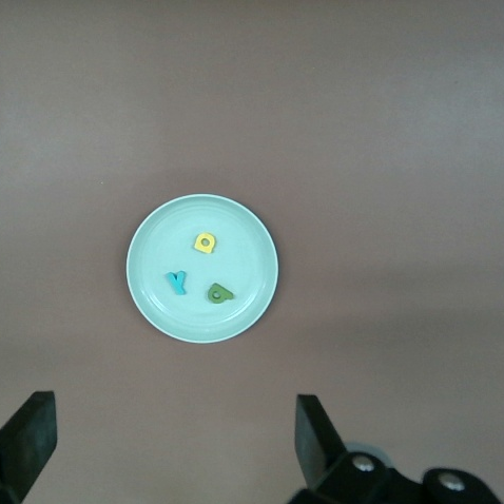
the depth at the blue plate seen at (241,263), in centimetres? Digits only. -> 55.3
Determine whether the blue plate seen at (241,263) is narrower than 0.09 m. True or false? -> false
